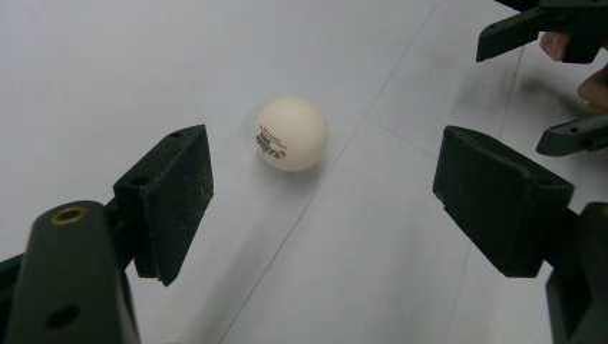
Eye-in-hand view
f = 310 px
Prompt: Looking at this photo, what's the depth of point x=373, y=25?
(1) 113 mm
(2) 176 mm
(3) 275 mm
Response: 3

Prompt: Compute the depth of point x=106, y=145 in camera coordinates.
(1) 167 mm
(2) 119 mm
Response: 1

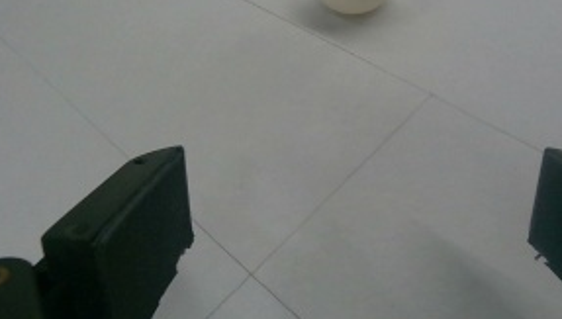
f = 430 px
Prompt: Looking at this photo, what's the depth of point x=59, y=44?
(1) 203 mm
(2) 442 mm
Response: 1

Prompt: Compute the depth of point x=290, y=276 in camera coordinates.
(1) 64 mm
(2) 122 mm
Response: 2

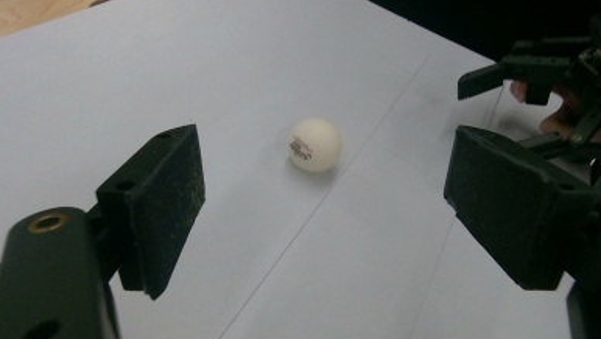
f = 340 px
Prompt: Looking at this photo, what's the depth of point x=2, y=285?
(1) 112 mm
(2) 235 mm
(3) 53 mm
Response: 3

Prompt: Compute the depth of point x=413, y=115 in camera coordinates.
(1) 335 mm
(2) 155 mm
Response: 1

